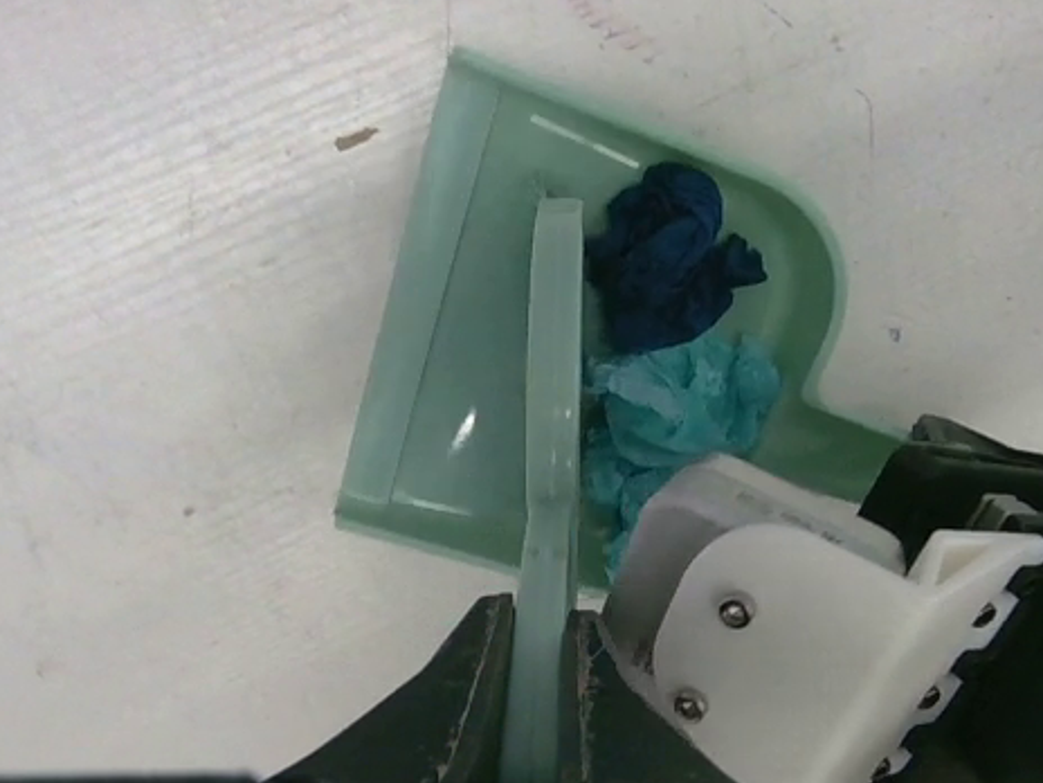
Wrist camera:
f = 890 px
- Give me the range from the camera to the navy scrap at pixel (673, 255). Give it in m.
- ~0.252 meters
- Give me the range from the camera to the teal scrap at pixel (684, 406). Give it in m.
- ~0.264 meters
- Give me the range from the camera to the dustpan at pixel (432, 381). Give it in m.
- ~0.275 meters
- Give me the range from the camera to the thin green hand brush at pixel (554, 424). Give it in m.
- ~0.159 meters
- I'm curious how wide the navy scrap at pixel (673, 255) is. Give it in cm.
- ~4.1 centimeters
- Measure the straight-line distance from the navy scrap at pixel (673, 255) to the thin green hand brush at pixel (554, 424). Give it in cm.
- ~11.4 centimeters
